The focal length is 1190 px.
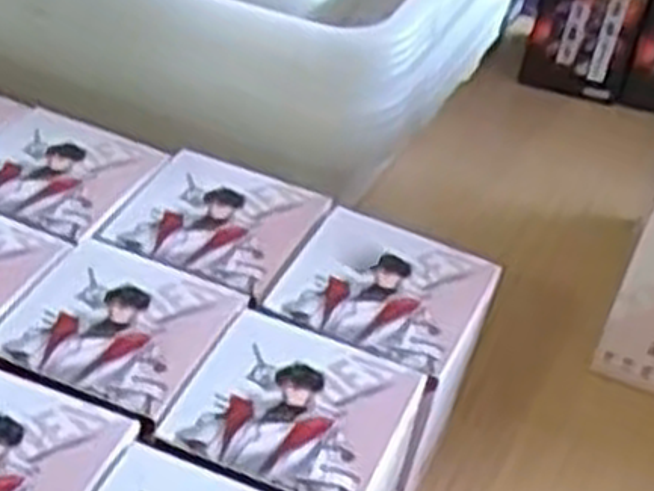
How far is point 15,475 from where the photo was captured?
1.342ft

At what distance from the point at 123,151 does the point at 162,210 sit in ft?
0.168

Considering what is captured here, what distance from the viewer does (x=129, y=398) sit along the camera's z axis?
45.3 cm

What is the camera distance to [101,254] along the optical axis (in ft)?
1.693

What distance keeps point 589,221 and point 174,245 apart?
0.356 m

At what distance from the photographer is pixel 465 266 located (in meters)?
0.549

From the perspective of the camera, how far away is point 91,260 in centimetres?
51.1

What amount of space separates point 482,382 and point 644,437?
0.084 metres

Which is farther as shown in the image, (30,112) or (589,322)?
(589,322)

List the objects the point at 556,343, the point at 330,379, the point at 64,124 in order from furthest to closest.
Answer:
the point at 556,343
the point at 64,124
the point at 330,379

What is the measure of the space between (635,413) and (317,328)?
0.227 metres

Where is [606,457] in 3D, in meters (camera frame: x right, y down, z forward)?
(0.139, 0.107, 0.624)

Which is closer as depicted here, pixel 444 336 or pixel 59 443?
pixel 59 443

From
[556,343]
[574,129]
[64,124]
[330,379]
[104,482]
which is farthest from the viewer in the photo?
[574,129]

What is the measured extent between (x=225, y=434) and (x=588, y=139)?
52.4 centimetres

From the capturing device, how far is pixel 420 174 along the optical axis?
81.7cm

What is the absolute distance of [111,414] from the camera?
44.2 cm

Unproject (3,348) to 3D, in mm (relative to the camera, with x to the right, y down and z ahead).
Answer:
(-128, 41, 461)

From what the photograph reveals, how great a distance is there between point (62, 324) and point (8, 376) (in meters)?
0.035

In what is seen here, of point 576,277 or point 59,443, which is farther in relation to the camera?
point 576,277

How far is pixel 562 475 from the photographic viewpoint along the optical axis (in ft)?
2.000

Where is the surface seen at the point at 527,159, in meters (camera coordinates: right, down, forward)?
(0.138, -0.059, 0.862)

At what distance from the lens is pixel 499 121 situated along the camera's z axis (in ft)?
2.976
